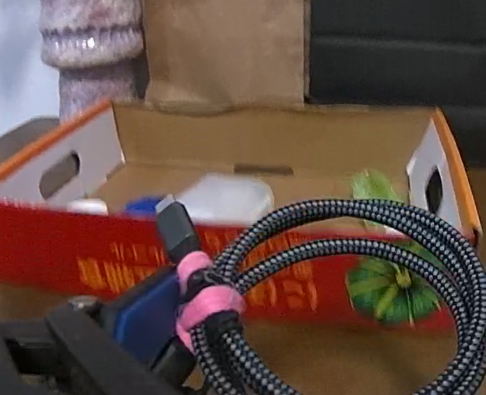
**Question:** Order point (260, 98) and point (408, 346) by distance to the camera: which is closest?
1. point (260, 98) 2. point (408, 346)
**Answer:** 2. point (408, 346)

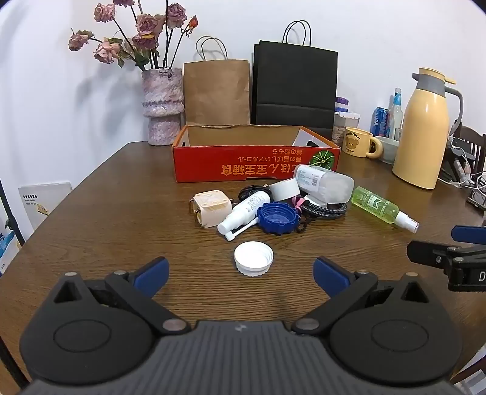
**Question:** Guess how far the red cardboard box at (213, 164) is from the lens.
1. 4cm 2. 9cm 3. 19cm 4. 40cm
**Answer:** 4. 40cm

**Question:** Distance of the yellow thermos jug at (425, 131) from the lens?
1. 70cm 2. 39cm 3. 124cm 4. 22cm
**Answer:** 2. 39cm

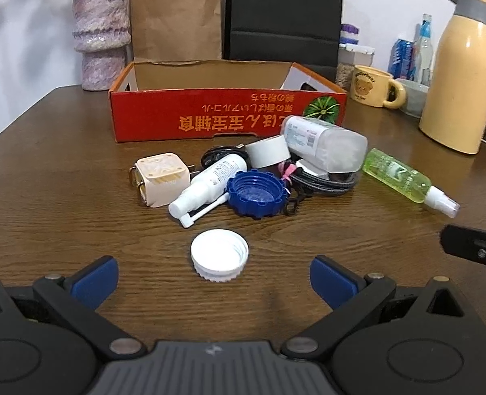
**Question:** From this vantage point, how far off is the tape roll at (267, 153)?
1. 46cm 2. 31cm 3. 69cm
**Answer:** 2. 31cm

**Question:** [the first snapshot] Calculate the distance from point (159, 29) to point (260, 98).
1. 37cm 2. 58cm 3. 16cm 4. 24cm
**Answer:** 3. 16cm

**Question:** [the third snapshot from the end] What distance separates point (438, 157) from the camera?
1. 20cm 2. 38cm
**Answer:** 2. 38cm

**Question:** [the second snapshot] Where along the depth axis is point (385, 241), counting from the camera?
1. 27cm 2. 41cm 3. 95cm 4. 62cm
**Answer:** 1. 27cm

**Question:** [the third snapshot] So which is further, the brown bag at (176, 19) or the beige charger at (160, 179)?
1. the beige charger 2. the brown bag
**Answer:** 2. the brown bag

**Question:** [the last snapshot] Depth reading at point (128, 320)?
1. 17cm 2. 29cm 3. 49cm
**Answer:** 1. 17cm

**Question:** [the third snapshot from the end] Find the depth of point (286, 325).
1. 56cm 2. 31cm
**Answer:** 2. 31cm

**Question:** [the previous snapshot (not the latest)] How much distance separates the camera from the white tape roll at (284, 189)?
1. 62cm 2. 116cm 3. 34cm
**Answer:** 3. 34cm

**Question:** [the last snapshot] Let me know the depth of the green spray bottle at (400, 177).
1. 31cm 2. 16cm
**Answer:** 1. 31cm

